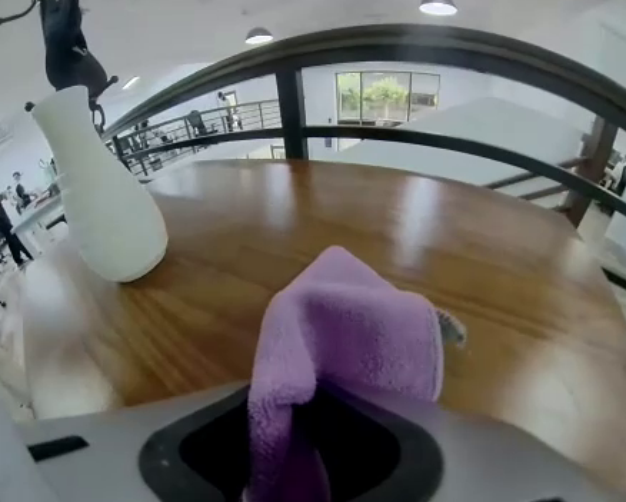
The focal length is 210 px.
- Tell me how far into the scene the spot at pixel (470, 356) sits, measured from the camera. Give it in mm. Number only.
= 117
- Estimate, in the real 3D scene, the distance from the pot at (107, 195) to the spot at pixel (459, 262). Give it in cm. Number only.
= 32.7
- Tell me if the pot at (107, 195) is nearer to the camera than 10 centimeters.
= No.
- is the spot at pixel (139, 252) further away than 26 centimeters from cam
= No.
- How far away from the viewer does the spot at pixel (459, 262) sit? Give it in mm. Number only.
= 190
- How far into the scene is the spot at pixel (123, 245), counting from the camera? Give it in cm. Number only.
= 15.7
